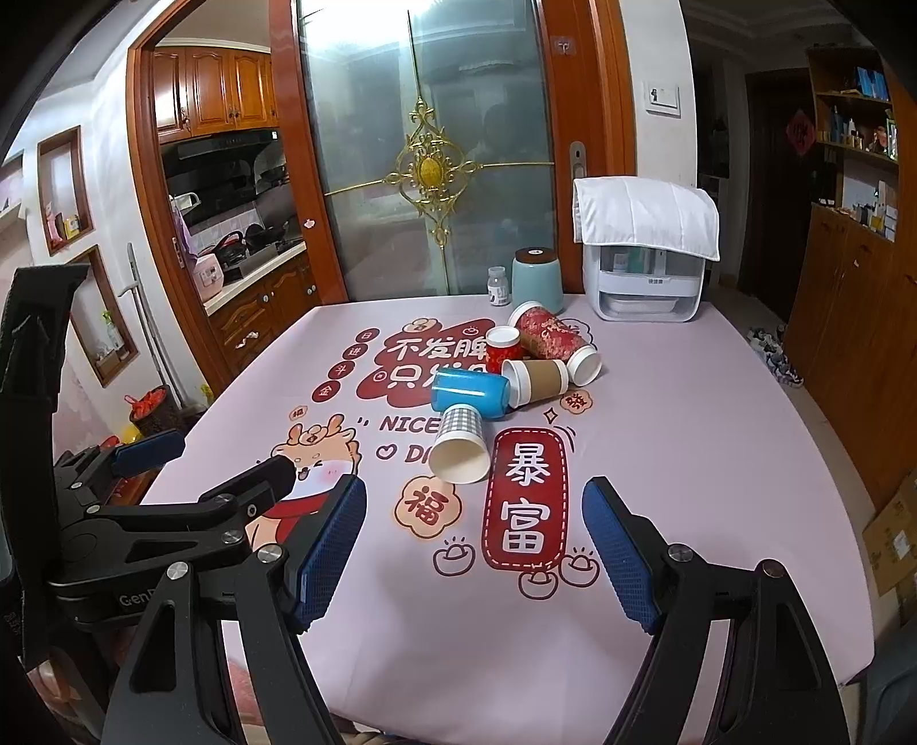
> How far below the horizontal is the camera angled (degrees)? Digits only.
35
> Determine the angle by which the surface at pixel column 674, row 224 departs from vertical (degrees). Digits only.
25
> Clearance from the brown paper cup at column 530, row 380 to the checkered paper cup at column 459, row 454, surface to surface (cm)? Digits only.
7.2
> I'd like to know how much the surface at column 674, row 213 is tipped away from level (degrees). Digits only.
55
